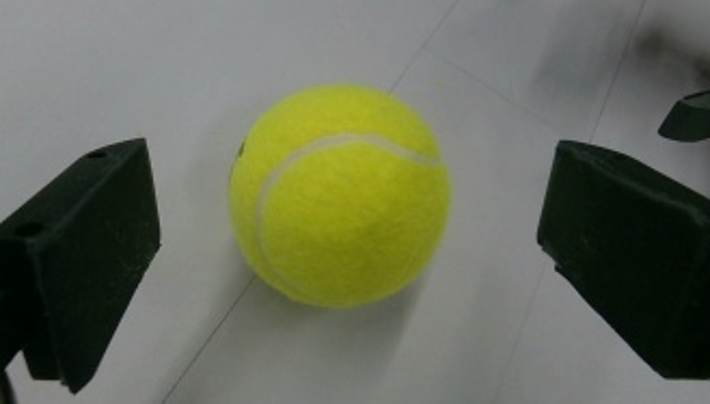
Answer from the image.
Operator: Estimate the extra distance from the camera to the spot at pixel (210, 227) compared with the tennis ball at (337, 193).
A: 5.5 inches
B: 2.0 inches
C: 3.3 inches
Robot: B
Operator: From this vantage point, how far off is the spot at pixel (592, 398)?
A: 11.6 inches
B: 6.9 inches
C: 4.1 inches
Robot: B
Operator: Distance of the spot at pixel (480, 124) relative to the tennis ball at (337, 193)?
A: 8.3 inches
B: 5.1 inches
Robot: B
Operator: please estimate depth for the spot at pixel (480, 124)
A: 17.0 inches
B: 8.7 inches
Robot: B
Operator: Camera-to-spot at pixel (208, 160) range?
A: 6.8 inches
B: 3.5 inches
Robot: A
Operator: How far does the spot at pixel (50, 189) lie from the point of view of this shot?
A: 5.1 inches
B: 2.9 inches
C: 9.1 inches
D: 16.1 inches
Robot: B
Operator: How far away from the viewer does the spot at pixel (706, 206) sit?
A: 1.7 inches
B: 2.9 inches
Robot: B
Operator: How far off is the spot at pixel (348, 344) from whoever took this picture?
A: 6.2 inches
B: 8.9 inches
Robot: A
